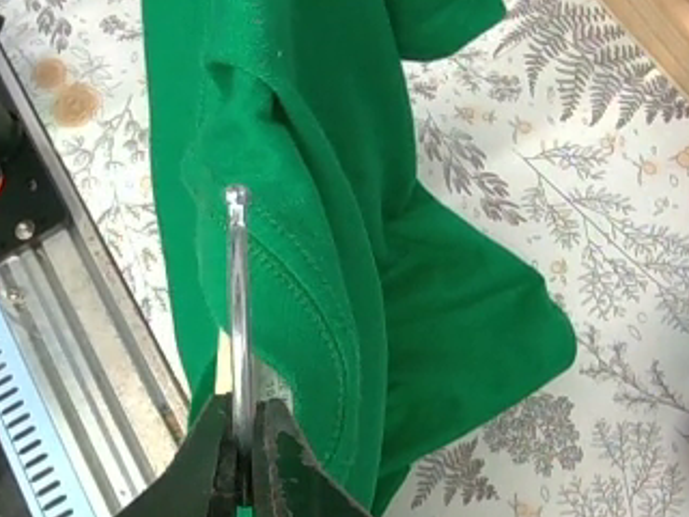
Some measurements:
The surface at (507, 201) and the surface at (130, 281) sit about 11 in from each other.
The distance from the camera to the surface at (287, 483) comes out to 4 in.
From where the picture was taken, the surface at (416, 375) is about 22 in away.
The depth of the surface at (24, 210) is 25 in.
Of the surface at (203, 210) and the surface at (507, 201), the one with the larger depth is the surface at (507, 201).
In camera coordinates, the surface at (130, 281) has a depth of 24 in.
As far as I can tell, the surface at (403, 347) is 22 in from the camera.
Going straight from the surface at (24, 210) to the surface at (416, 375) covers 13 in.
